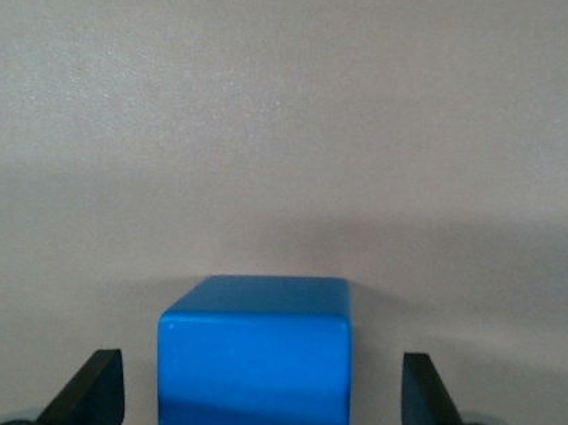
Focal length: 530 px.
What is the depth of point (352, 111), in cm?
18.3
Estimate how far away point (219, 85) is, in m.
0.19
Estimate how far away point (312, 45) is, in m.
0.18
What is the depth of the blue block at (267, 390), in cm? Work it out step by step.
Actual size ≈ 5.0 cm
Edges: (158, 390), (349, 390)
Size in the image = 349 − 158 = 191 px
Distance = focal length × actual size ÷ size in the image = 530 × 5.0 ÷ 191 = 13.9 cm
